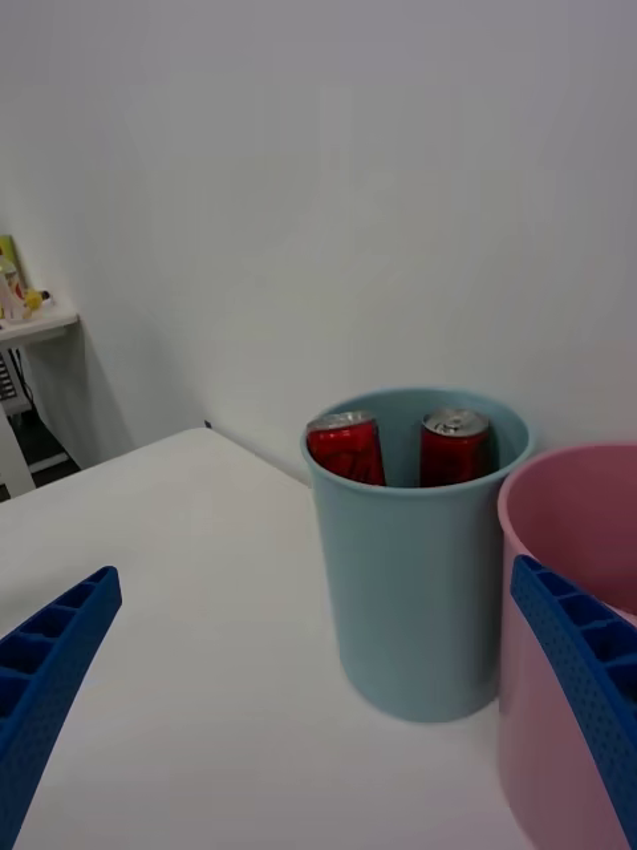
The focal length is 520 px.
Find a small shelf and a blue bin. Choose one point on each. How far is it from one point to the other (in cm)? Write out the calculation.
Small shelf: pixel (36, 320), depth ≈ 150.2 cm
Blue bin: pixel (412, 596), depth ≈ 34.9 cm
Offset across the image ≈ 96.8 cm
Depth offset = 150.2 - 34.9 = 115.3 cm
Total distance = √(offset across the image² + depth offset²) = √(96.8² + 115.3²) = 150.5 cm
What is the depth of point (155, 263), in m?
0.929
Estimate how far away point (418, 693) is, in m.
0.394
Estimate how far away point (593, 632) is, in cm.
11.5
